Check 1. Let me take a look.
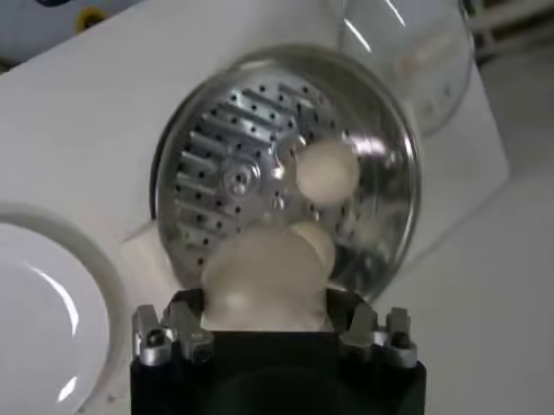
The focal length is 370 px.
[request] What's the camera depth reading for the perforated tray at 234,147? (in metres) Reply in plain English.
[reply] The perforated tray at 234,147 has a depth from the camera of 0.411 m.
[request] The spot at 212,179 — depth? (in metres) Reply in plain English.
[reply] The camera is separated from the spot at 212,179 by 0.406 m.
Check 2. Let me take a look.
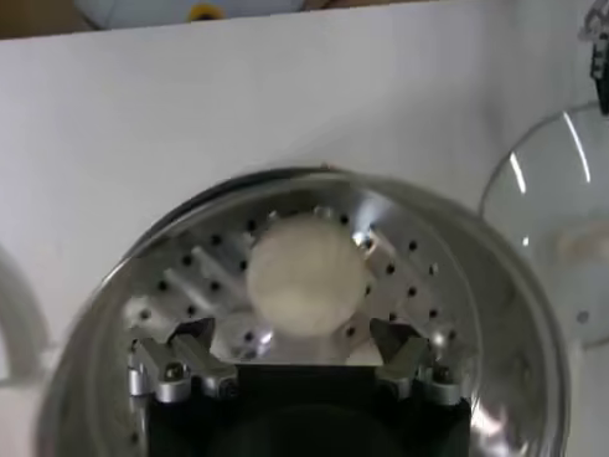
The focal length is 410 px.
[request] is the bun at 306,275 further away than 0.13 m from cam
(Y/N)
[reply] Y.
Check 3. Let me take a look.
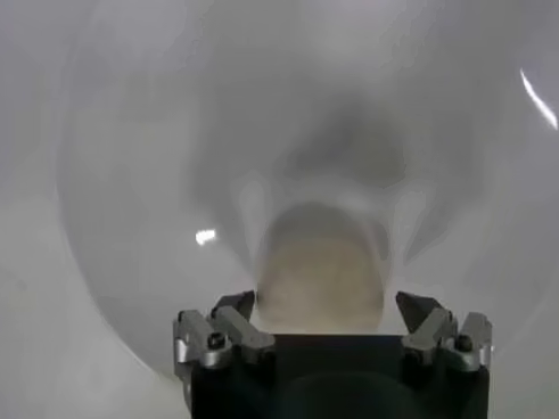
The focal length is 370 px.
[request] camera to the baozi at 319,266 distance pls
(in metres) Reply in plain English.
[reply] Along the camera's viewing axis, the baozi at 319,266 is 0.243 m out.
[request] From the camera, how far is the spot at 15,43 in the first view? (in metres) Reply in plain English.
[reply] Along the camera's viewing axis, the spot at 15,43 in the first view is 0.821 m out.
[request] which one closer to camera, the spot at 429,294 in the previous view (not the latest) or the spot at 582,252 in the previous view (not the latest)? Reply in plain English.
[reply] Checking the spot at 429,294 in the previous view (not the latest) against the spot at 582,252 in the previous view (not the latest), the one with less depth is the spot at 429,294 in the previous view (not the latest).
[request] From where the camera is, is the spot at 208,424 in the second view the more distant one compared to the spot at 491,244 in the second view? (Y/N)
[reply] N.
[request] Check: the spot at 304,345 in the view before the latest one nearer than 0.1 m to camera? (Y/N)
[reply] N.
